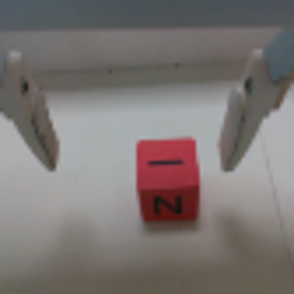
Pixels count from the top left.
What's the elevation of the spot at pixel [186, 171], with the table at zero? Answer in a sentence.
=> It's 3.6 cm up.
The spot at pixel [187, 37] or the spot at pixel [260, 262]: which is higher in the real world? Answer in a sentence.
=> The spot at pixel [187, 37] is higher.
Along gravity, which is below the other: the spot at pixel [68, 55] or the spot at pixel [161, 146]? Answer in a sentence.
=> It's the spot at pixel [68, 55].
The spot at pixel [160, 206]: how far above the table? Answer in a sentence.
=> It's 1.8 cm up.
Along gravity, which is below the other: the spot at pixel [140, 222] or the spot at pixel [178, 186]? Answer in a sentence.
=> The spot at pixel [140, 222] is lower.
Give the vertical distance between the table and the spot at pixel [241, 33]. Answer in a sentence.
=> Its height is 2.5 cm.
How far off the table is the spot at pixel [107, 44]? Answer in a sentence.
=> Its height is 2.4 cm.
